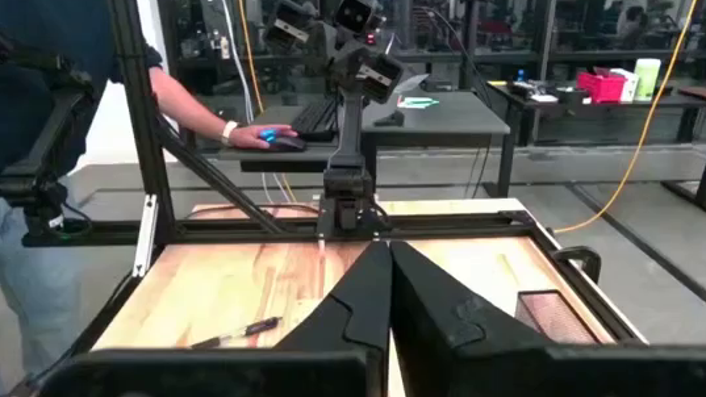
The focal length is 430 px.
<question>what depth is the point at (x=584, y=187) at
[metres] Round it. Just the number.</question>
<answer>3.1</answer>
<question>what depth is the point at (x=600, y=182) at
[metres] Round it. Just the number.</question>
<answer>3.2</answer>
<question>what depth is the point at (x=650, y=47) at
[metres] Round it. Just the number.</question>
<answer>3.5</answer>
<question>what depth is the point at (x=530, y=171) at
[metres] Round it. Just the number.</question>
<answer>3.4</answer>
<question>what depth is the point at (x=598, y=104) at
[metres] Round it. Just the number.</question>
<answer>2.2</answer>
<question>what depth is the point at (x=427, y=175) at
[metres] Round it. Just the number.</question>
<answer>3.2</answer>
